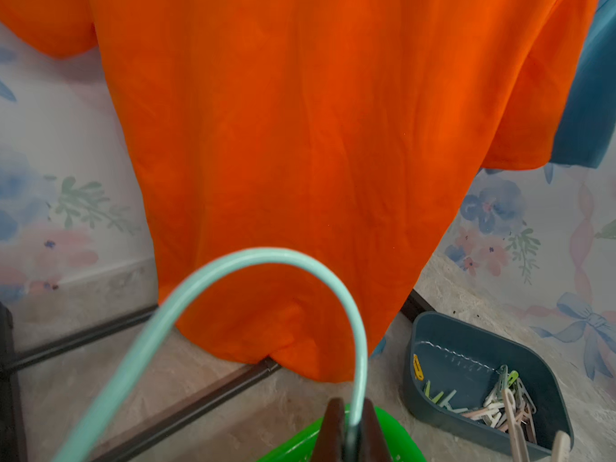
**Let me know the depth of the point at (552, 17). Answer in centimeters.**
The depth is 19.1 cm.

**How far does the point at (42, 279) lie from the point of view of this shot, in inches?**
Around 20.4 in.

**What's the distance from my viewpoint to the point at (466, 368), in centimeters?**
Its depth is about 49.5 cm.

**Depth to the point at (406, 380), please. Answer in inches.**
16.9 in.

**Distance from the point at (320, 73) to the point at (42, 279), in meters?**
Straight line: 0.522 m.

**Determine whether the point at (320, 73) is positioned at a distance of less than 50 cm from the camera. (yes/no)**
Yes

